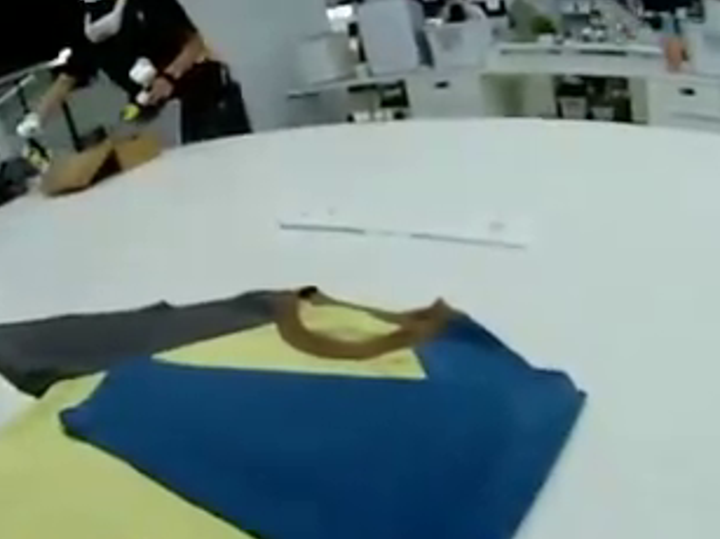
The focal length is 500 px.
### Say the depth of the surface at [580, 275]. Reply in plain English.
Its depth is about 0.36 m.

### Tell me the distance from the viewpoint to the surface at [549, 38]. Reply in plain English.
I'd say 4.23 m.

### The surface at [69, 535]: less than 0.5 m from camera?
Yes

### What's the z-distance of the surface at [254, 380] from the camera? Reply in plain English.
The camera is 0.30 m from the surface at [254, 380].

### Tell me the distance from the viewpoint to the surface at [435, 359]. Reply in plain English.
Roughly 0.30 m from the viewpoint.

### Compare the depth of the surface at [238, 207] and the surface at [362, 462]; which is closer to the camera? Reply in plain English.
The surface at [362, 462] is the nearer one.

### How much is the distance from the surface at [238, 207] to the surface at [549, 38]? Reply in plain English.
Estimated: 4.64 m.

